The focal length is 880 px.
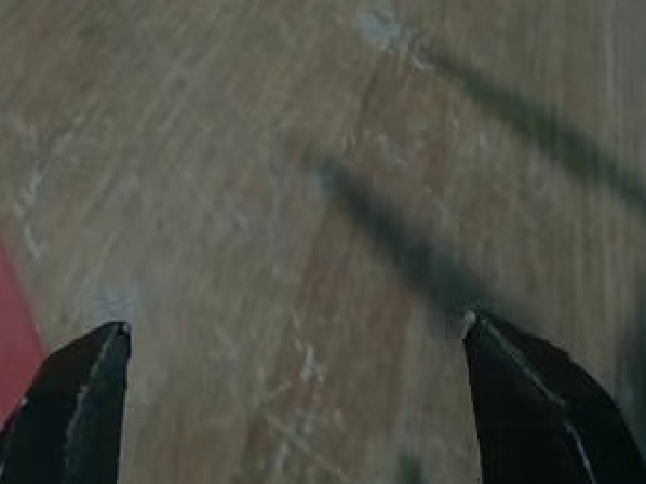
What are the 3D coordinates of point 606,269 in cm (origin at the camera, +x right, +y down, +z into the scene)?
(6.3, 0.6, 20.8)

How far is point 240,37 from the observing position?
180 mm

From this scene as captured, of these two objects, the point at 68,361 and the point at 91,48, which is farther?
the point at 91,48

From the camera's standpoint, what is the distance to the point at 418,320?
0.541ft

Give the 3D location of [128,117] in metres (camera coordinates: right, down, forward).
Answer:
(-0.033, -0.021, 0.149)

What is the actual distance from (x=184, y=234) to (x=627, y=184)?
0.135m

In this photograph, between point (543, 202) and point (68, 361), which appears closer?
point (68, 361)

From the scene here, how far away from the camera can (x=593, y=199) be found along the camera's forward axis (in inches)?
8.72

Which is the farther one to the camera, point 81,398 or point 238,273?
point 238,273

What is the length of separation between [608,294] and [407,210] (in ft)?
0.177

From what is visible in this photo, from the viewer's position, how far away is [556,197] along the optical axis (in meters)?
0.213

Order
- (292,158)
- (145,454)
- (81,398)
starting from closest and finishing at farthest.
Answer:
(81,398) → (145,454) → (292,158)

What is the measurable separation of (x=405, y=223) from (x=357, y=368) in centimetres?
3.8

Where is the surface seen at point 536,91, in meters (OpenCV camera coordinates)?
(0.054, -0.038, 0.233)

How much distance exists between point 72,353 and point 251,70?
9.4 centimetres

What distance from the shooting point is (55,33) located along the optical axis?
5.89 inches

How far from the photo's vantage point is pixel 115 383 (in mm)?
99

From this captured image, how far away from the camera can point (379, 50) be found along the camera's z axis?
204 millimetres

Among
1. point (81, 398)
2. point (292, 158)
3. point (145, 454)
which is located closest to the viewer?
point (81, 398)

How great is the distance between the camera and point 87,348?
0.315ft

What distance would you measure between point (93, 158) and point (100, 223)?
0.041ft

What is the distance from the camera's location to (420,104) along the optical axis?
0.203 meters

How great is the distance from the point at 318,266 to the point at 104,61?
5.2cm
